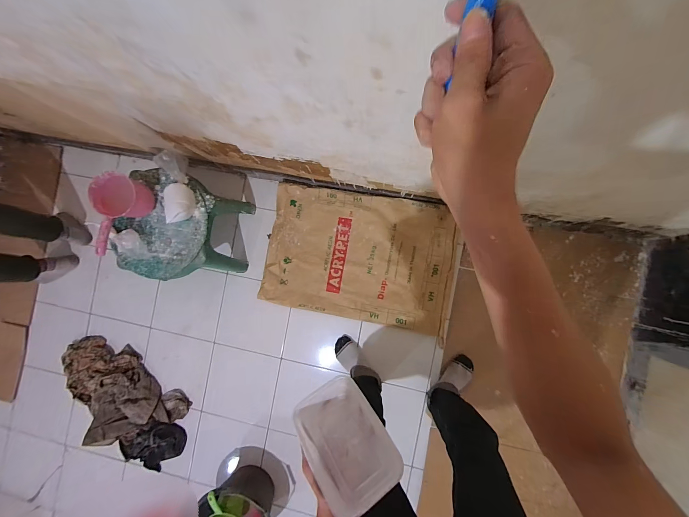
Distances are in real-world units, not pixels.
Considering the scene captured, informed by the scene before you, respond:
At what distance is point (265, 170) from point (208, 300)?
0.627 metres

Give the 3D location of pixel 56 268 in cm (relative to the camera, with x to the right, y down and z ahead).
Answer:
(-132.3, 4.6, 133.8)

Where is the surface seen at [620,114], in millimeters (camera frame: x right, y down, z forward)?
(406, -212, 430)

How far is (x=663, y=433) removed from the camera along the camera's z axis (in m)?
0.921

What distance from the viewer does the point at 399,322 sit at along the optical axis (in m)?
1.156

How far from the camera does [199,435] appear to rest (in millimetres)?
1288

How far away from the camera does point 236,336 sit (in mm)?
1286

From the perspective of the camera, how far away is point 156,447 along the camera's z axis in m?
1.284

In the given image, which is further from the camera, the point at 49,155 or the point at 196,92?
the point at 49,155

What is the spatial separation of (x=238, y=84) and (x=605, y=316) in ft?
4.634

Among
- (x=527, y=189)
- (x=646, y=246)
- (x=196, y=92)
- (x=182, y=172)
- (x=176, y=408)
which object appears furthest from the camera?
(x=176, y=408)

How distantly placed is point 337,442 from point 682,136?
0.734 m

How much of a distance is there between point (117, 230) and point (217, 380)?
732 mm

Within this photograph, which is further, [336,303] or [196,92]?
[336,303]

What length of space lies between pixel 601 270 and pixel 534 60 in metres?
1.290

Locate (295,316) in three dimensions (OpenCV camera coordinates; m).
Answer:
(-0.209, 0.248, 1.252)

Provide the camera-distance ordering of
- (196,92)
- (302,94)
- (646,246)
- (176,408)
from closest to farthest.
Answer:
(302,94)
(196,92)
(646,246)
(176,408)

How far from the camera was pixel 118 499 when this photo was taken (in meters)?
1.365

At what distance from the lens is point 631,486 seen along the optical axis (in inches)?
8.77

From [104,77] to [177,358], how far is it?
3.558 feet

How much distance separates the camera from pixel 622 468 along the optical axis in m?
0.230

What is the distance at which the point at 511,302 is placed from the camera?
9.32 inches

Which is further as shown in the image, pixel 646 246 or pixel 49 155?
pixel 49 155
